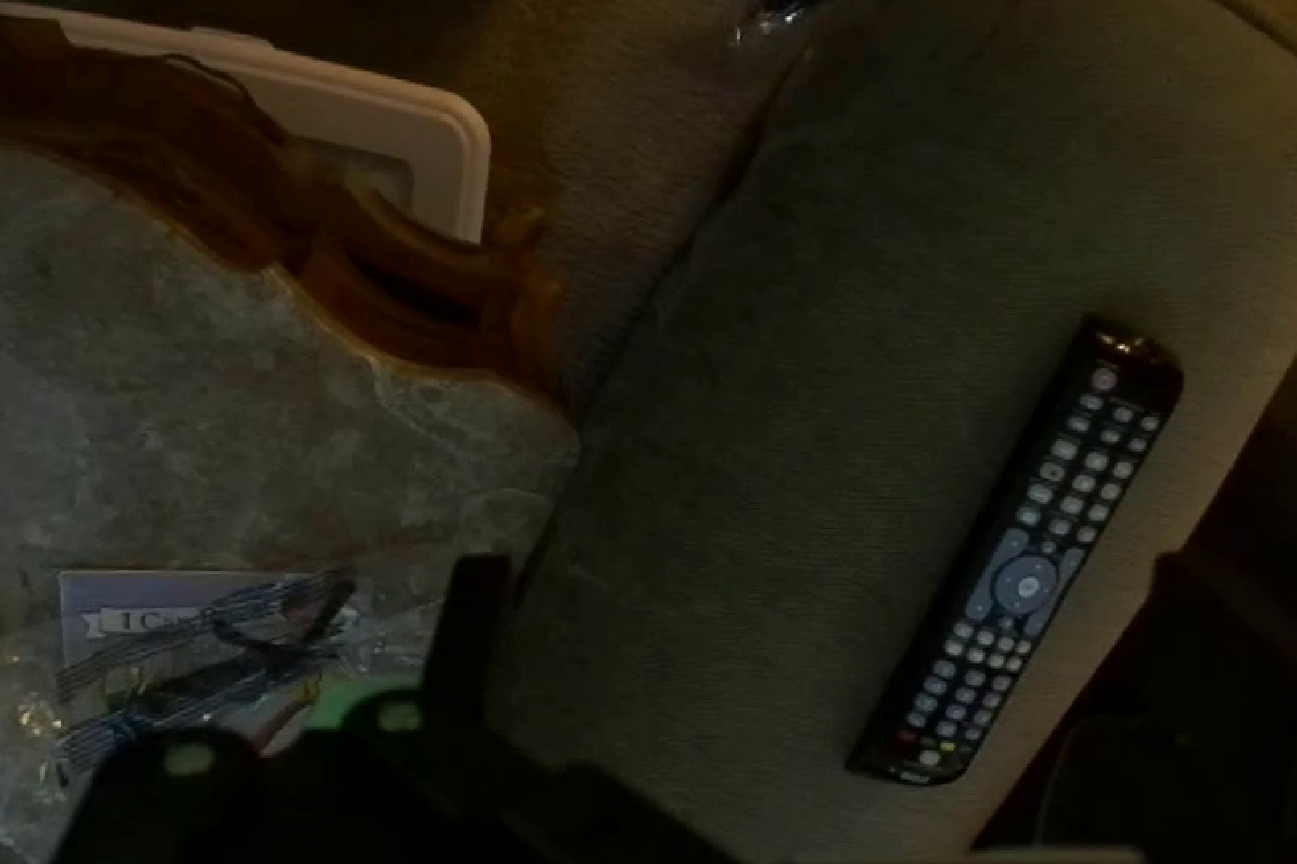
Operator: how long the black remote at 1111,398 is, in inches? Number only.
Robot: 8.1
